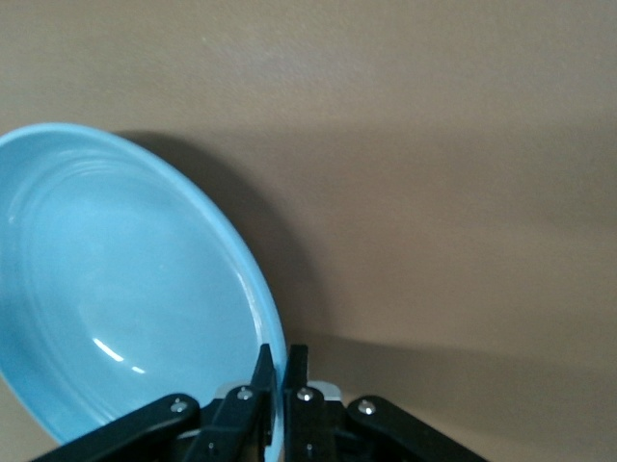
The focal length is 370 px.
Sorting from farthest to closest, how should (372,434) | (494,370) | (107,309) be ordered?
(107,309), (494,370), (372,434)

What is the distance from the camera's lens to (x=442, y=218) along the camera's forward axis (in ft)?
0.412

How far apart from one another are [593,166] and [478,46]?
0.048 meters

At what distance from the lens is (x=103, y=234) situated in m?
0.183

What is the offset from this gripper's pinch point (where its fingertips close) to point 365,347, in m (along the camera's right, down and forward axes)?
(0.033, -0.012, -0.011)

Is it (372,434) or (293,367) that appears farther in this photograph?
(293,367)

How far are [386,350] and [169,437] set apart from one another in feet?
0.278

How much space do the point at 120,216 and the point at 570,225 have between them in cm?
18.1

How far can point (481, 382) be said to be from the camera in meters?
0.139

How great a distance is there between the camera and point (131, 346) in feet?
0.674

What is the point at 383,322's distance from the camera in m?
0.146

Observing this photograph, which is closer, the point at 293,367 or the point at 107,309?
the point at 293,367

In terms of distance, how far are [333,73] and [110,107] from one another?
0.335 feet

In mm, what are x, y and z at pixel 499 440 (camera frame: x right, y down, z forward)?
(73, 81, 143)

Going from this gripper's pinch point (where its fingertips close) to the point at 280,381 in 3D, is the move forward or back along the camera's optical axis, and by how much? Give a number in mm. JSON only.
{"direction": "back", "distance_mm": 24}

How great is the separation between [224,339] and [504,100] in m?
0.151

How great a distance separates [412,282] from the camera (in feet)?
0.448

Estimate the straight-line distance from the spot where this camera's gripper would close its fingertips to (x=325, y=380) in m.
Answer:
0.018

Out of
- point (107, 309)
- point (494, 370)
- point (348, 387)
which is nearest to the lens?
point (494, 370)

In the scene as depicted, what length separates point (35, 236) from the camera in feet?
0.640

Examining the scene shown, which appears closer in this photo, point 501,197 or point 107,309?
point 501,197

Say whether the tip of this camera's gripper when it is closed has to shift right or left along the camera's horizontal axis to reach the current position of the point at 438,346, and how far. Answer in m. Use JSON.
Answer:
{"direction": "right", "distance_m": 0.059}

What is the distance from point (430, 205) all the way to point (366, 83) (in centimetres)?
4.6

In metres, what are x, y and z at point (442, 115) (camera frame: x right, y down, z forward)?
(0.041, -0.037, 0.116)

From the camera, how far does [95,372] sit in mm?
220

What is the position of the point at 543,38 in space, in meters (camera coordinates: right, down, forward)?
(0.064, -0.053, 0.102)

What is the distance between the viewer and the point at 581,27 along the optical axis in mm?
98
